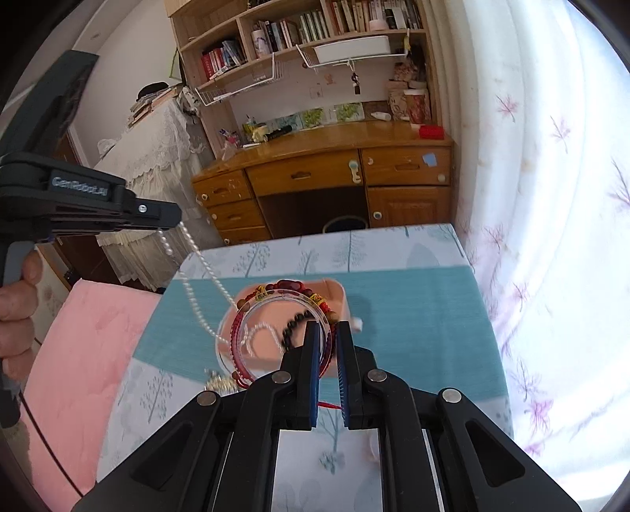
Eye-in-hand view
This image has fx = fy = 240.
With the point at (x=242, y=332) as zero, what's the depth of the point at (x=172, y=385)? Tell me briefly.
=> 18.2 cm, approximately.
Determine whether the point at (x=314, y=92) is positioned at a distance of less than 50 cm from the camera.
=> no
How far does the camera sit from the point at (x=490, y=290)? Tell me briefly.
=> Somewhere near 48.5 cm.
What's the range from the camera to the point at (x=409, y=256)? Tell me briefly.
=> Somewhere near 42.2 cm.
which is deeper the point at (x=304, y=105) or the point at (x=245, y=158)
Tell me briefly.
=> The point at (x=304, y=105) sits farther back.
